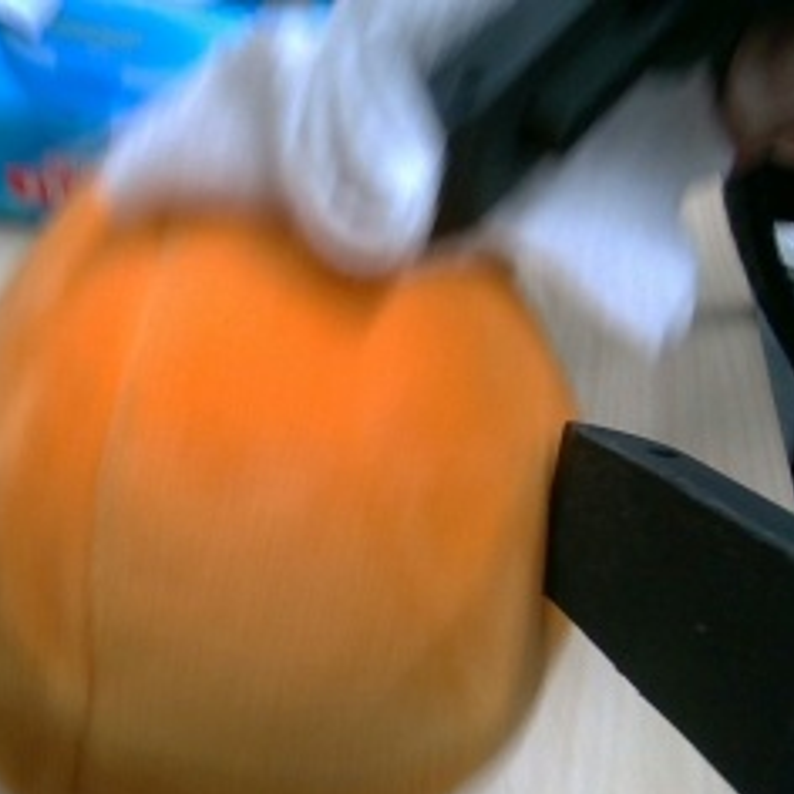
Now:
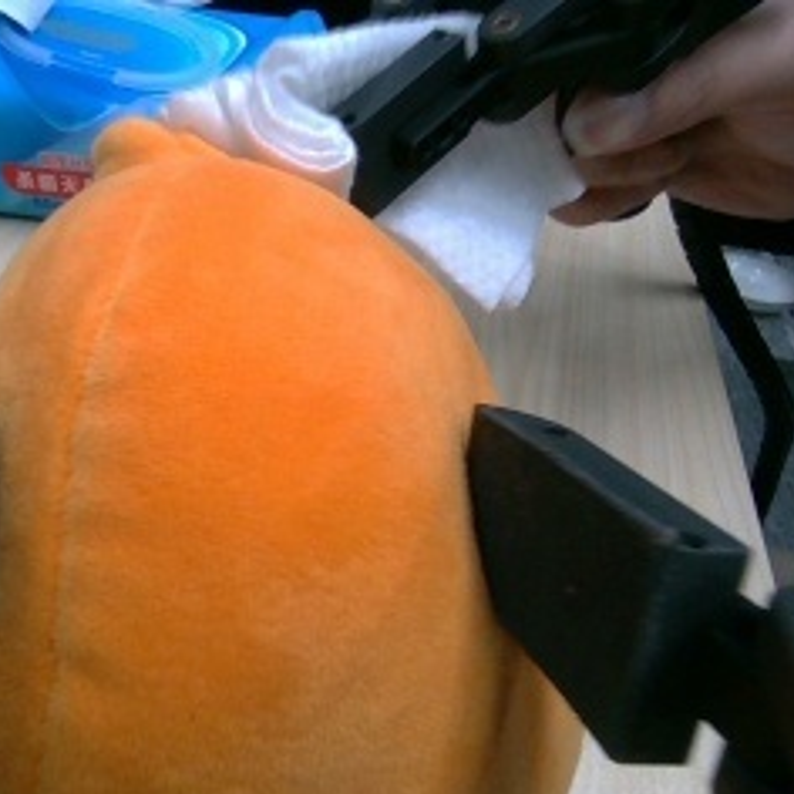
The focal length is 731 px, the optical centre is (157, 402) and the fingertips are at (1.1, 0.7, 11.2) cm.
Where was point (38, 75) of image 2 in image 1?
[43, 78]
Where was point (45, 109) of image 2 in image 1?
[50, 110]
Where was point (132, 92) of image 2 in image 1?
[142, 87]
